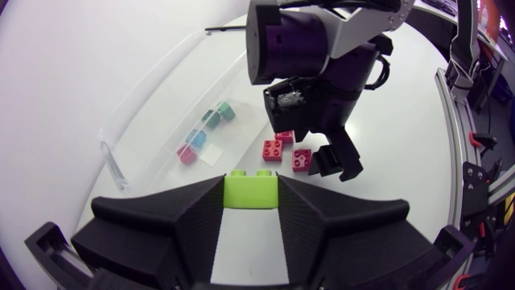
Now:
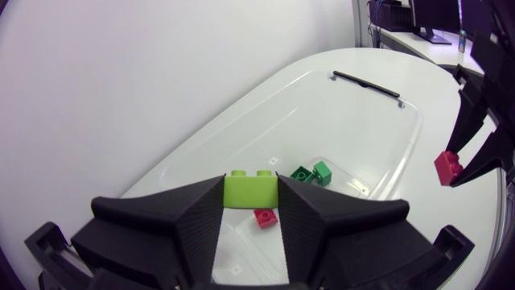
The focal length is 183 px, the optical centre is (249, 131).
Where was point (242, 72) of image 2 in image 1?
[164, 53]
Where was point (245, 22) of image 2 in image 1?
[158, 11]
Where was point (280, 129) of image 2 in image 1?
[196, 88]
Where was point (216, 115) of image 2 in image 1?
[150, 95]
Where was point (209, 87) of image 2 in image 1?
[138, 73]
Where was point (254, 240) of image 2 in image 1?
[184, 176]
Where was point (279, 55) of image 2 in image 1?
[196, 30]
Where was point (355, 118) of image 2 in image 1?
hidden
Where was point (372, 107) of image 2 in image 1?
hidden
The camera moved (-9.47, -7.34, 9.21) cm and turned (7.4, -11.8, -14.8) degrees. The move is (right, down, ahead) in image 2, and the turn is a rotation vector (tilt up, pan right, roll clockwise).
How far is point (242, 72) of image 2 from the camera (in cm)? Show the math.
In image 1: (164, 53)
Lens distortion: too large to triangulate
Estimated depth ≈ 59.3 cm
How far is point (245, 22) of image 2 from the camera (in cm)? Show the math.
In image 1: (158, 11)
Lens distortion: too large to triangulate
Estimated depth ≈ 51.8 cm
